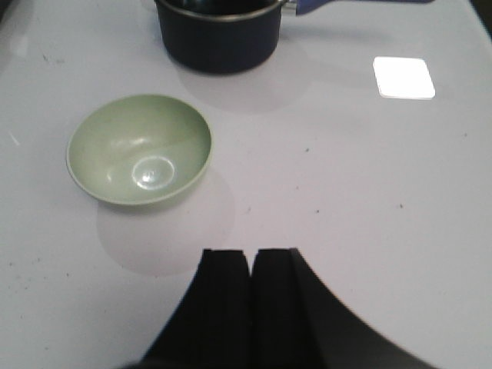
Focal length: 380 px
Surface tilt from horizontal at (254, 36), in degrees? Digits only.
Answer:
85
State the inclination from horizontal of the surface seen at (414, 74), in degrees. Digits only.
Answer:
0
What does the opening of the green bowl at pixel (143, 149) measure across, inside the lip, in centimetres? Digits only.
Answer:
13.0
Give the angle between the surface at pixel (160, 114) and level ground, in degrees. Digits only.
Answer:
76
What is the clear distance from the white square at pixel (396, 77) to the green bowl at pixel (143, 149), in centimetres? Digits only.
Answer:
24.2
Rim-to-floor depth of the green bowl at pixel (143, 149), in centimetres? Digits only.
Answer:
5.1
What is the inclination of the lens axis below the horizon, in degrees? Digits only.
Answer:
57
